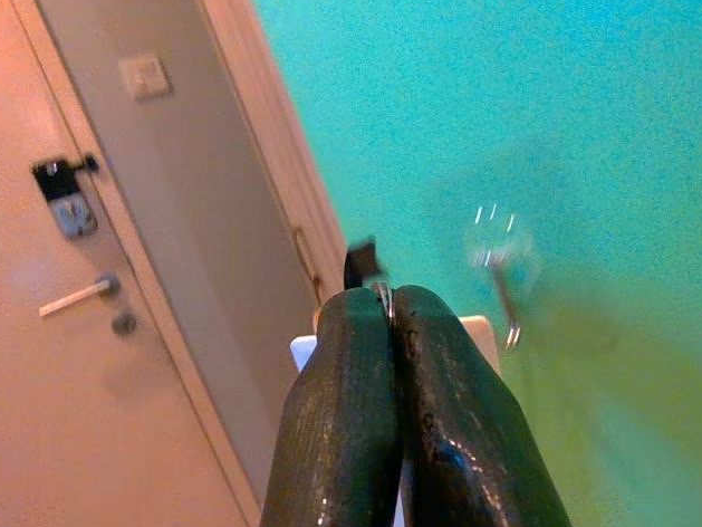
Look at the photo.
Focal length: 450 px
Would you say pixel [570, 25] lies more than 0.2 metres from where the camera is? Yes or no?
No
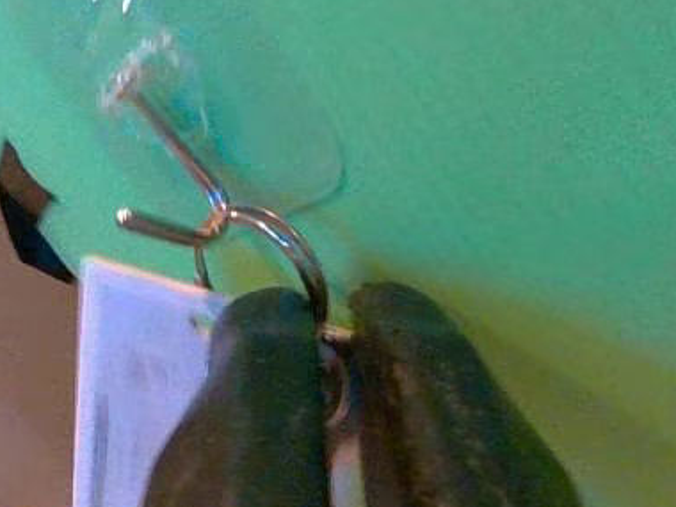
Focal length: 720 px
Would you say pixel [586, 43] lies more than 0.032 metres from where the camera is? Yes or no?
Yes
